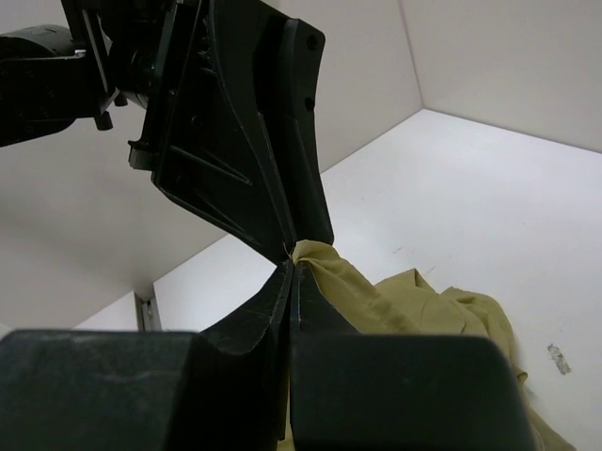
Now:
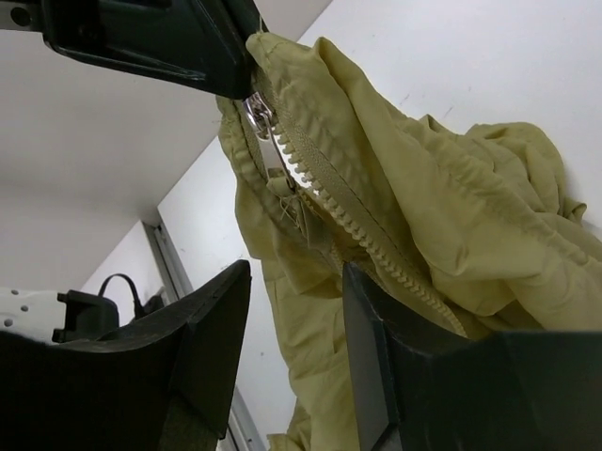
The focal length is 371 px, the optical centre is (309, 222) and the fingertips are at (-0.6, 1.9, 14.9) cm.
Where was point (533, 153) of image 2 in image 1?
[494, 323]
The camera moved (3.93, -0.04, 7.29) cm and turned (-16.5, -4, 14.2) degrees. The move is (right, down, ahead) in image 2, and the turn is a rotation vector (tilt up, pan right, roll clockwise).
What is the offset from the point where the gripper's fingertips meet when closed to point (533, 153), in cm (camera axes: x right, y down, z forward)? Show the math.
In image 1: (494, 323)
Lens distortion: small, but the shift is too small to rely on once the turn is undone
Depth ≈ 27.3 cm
Right of the camera ≈ 16.8 cm
Down from the camera ≈ -5.2 cm
Offset = (right, down, depth) − fingertips = (16.8, -5.2, 27.3) − (-0.6, 1.9, 14.9) = (17.4, -7.1, 12.4) cm
Is that point where the fingertips would close? no
